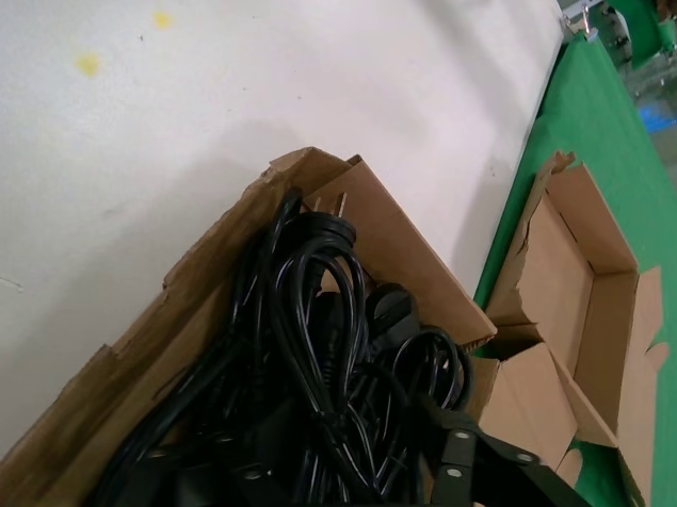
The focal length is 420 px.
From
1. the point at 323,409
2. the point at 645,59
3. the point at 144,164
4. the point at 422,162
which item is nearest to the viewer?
the point at 323,409

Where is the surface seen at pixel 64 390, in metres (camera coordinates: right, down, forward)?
(-0.121, 0.060, 0.182)

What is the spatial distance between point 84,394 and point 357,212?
181 millimetres

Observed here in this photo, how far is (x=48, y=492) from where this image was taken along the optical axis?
0.177 meters

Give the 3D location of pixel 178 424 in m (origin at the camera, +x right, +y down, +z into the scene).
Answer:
(-0.079, 0.084, 0.204)

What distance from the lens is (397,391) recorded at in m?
0.242

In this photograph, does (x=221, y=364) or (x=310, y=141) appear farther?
(x=310, y=141)

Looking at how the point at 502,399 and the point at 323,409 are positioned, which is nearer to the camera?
the point at 323,409

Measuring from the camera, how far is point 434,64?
1.476 feet

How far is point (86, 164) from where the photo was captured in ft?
0.698

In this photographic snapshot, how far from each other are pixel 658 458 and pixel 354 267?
0.643 meters

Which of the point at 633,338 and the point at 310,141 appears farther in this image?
the point at 633,338

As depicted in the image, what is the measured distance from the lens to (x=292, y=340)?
19.7cm

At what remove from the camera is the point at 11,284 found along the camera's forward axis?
0.604 ft

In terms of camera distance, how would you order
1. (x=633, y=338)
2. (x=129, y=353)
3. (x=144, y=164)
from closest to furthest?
(x=129, y=353)
(x=144, y=164)
(x=633, y=338)

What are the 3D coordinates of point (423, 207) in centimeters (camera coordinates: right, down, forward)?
(7.9, -4.3, 38.8)

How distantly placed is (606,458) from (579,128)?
474mm

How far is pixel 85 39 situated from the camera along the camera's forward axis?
22.4 centimetres

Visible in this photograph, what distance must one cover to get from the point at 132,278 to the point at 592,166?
2.237ft

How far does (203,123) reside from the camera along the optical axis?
25.9cm

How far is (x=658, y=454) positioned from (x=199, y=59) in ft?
2.512

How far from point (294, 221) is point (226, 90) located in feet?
0.353

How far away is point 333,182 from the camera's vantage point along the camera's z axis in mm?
270
